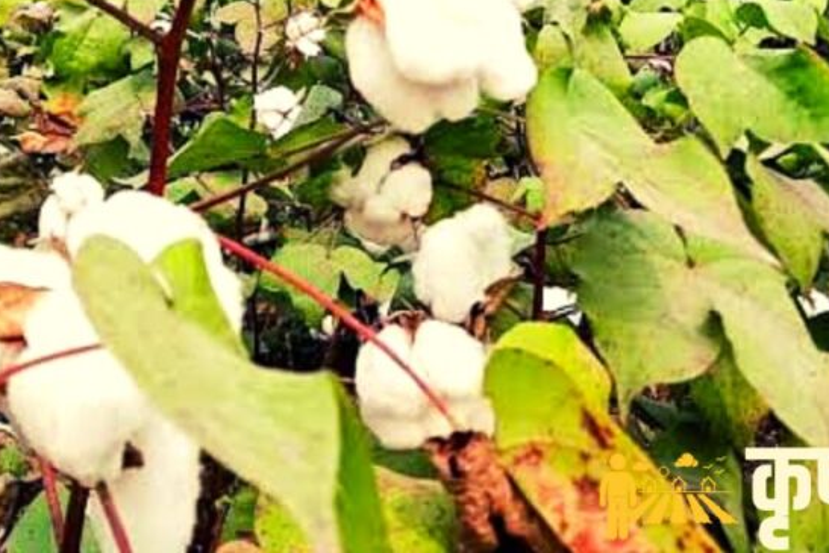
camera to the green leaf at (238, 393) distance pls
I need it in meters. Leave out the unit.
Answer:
0.537
